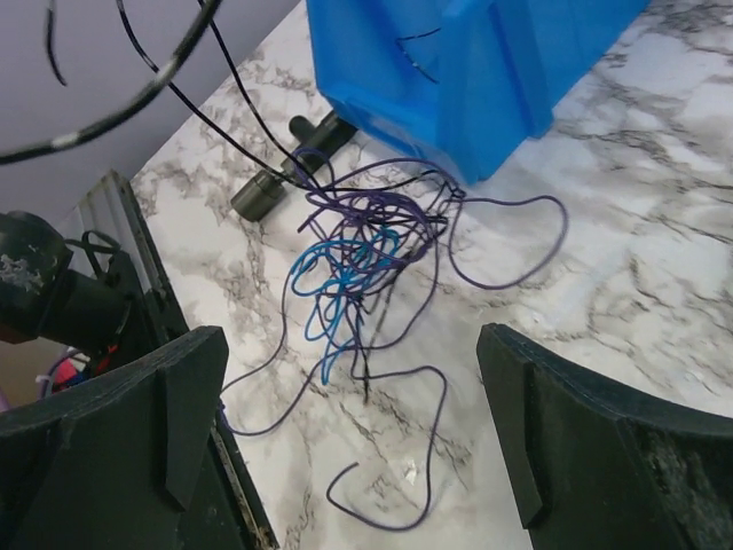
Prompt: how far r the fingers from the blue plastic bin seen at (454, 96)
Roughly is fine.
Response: around 6 inches

